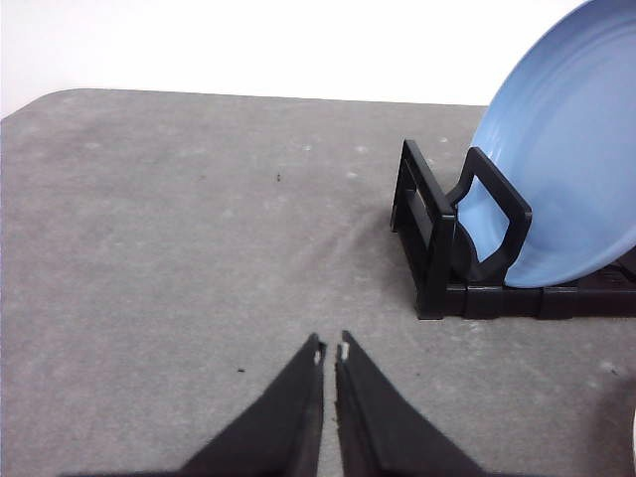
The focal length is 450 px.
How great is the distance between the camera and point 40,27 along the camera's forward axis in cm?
64.0

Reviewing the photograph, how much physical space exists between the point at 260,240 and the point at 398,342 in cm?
14.6

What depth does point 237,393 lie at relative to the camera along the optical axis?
244 mm

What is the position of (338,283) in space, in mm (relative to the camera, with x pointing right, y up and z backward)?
(5, -33, -326)

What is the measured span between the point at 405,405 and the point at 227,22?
0.67 m

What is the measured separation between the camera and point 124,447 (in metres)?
0.21

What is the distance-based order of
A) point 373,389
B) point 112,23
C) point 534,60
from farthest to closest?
1. point 112,23
2. point 534,60
3. point 373,389

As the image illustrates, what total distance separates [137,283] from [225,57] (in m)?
0.46

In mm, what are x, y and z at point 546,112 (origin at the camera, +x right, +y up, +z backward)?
(168, 98, -354)

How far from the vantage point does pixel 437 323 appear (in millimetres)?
298

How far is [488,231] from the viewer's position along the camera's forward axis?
1.144 feet

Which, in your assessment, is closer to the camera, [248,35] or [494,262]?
[494,262]

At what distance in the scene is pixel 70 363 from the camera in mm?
255

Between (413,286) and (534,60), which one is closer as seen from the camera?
(413,286)

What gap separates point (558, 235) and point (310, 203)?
213mm

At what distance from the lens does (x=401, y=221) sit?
379 millimetres

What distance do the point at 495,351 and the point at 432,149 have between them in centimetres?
33.2

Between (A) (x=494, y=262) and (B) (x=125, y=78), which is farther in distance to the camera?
(B) (x=125, y=78)

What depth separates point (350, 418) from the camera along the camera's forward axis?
0.09 m

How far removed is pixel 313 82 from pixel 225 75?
13.4cm

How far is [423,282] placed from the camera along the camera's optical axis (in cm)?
29.5

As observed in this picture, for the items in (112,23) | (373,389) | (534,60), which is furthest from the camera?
(112,23)

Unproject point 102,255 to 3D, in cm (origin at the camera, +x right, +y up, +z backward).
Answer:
(-17.1, -1.4, -34.1)
